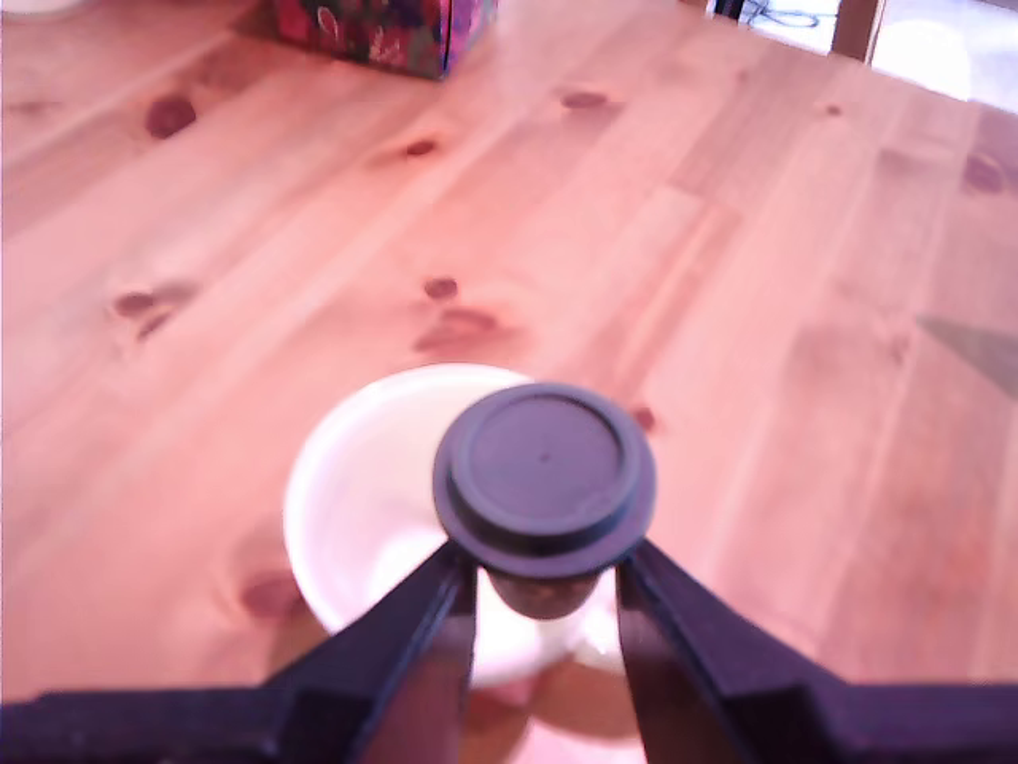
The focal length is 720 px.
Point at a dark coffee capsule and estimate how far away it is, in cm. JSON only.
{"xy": [543, 473], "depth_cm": 10.1}
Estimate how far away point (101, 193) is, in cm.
34.8
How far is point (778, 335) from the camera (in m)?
0.323
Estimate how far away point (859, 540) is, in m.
0.264
